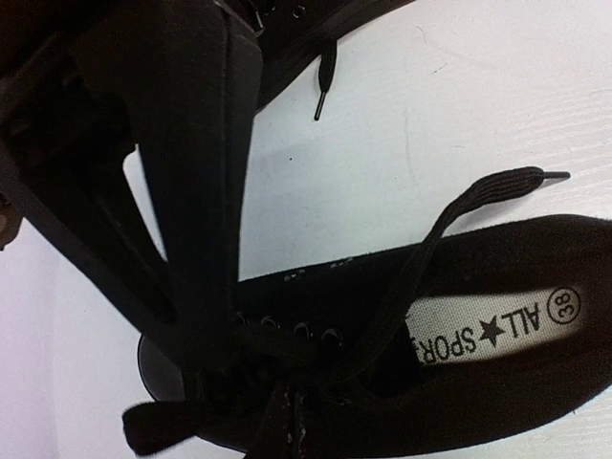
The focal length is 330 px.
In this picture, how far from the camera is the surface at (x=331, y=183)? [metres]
That's 0.172 metres.
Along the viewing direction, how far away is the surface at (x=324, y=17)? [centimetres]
About 16.9 centimetres from the camera.
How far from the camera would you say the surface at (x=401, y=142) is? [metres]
That's 0.154 metres.
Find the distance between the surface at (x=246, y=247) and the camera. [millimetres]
It's roughly 196 millimetres from the lens.
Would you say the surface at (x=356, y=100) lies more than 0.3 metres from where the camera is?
No
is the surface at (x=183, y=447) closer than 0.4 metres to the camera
Yes
